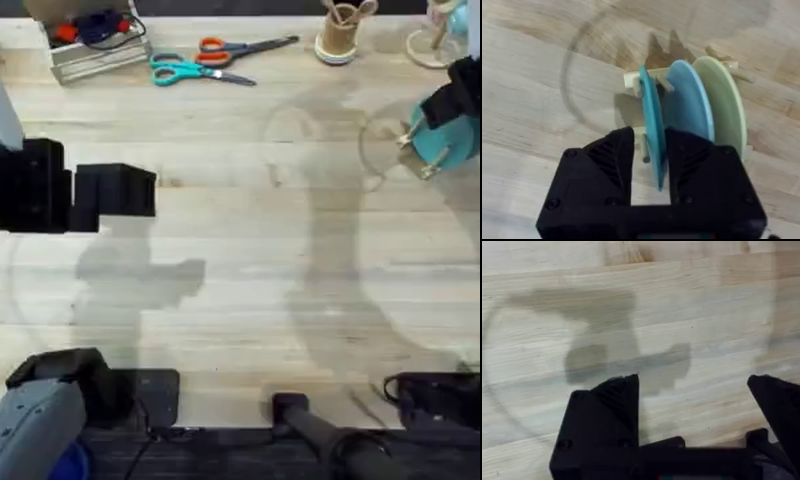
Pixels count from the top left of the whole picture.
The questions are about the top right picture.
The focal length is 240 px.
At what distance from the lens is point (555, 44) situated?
0.26 metres

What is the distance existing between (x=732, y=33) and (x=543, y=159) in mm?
267

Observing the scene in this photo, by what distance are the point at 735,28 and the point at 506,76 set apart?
0.26m

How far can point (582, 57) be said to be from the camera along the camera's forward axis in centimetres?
26.4

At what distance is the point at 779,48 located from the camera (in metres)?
0.27

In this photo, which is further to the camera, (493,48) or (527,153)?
(527,153)

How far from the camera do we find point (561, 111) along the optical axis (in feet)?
0.93

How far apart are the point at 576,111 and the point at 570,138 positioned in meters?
0.03

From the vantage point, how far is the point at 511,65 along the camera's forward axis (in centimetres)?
26.3

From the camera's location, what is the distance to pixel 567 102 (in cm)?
28.0

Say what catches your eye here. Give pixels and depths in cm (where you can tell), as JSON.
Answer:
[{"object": "dish rack", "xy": [631, 81], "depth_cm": 25.8}, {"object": "cream plate", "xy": [720, 105]}, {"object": "pale blue plate", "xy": [688, 99]}, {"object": "turquoise plate", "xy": [651, 114]}]

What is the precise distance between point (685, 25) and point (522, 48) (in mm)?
175

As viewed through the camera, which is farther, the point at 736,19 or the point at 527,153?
the point at 527,153

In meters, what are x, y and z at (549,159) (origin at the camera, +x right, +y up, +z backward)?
(-0.112, -0.049, -0.303)

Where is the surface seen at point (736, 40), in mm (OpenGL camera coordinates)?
(107, 89, -268)

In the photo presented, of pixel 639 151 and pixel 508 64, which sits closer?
pixel 508 64

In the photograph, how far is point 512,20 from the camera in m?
0.25

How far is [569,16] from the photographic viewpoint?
24.9 cm
